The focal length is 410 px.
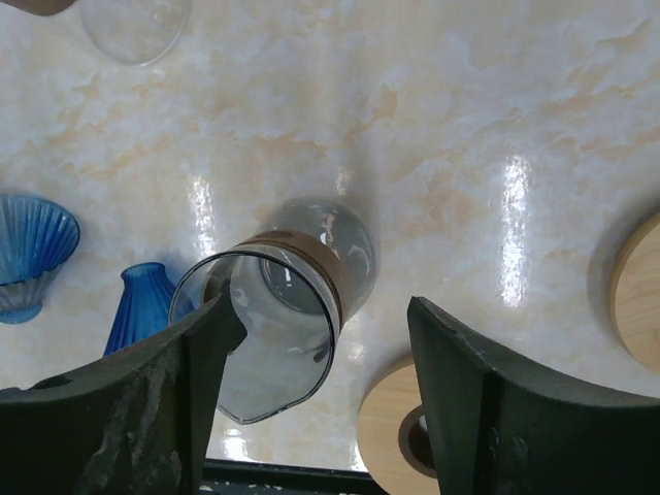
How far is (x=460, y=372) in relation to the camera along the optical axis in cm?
9.2

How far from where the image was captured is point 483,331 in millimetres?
279

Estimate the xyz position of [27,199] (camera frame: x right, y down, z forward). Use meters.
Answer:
(-0.238, -0.040, 0.314)

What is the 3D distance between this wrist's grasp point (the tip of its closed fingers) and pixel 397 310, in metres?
0.149

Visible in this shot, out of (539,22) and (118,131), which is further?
(118,131)

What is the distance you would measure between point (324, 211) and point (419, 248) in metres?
0.069

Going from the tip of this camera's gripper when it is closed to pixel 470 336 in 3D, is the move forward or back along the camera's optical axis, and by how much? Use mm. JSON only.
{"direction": "back", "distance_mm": 46}

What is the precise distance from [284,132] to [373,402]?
0.194 metres

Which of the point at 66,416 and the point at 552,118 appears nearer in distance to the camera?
the point at 66,416

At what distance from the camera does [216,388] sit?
12.4 centimetres

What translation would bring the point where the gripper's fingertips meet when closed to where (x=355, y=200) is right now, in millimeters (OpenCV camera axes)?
(21, -54, 126)

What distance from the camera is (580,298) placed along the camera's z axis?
0.263 m

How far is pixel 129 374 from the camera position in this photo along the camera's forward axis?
0.252 ft

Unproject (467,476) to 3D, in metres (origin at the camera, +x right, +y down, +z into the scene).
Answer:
(0.030, 0.050, 0.088)

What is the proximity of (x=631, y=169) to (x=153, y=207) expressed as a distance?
0.322 metres

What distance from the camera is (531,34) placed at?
0.236m

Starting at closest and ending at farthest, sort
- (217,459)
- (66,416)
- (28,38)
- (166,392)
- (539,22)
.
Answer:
1. (66,416)
2. (166,392)
3. (539,22)
4. (28,38)
5. (217,459)

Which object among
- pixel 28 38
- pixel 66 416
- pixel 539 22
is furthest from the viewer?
pixel 28 38

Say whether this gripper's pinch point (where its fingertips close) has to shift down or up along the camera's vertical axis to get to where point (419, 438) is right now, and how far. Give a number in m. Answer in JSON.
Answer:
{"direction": "down", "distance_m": 0.117}

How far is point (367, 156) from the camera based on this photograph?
0.878 feet

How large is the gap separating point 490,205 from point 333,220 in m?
0.104

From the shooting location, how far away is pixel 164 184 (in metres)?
0.297

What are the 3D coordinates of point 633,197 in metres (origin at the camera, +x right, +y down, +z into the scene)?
(0.186, -0.033, 0.245)

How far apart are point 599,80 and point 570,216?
0.264 feet

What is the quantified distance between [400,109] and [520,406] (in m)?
0.225

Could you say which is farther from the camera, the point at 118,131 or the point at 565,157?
the point at 118,131

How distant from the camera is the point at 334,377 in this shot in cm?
30.7
